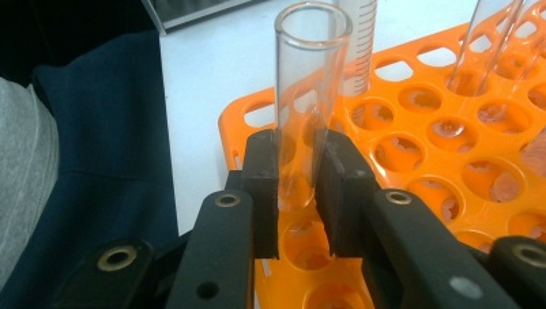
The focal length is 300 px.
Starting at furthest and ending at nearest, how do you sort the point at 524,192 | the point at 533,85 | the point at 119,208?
the point at 119,208, the point at 533,85, the point at 524,192

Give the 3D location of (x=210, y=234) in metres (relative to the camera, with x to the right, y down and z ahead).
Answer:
(-0.013, 0.017, 0.062)

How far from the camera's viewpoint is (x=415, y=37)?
0.229 m

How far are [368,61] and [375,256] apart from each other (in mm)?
84

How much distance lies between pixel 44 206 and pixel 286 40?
0.268 meters

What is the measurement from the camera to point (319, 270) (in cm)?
9.7

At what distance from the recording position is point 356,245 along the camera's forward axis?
0.084 metres

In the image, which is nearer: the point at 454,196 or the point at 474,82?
the point at 454,196

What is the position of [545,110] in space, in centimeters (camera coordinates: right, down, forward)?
(10.8, -1.7, 11.6)

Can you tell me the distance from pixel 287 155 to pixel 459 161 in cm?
6.9

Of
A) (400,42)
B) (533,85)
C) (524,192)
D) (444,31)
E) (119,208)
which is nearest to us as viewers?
(524,192)

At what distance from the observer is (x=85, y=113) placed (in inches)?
11.74

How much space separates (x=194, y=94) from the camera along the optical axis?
0.771ft

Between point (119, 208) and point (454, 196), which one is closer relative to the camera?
point (454, 196)

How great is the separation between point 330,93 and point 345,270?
5.5 cm

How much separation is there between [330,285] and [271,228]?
0.103 feet

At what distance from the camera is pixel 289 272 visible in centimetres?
9.9

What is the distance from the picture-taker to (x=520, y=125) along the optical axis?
11.5 cm

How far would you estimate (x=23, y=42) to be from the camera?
0.415 meters

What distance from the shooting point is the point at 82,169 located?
26.6 centimetres

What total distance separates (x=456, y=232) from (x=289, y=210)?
0.181 ft

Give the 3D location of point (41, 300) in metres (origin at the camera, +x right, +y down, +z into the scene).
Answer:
(-0.168, 0.106, 0.212)

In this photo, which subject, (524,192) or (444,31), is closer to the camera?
(524,192)
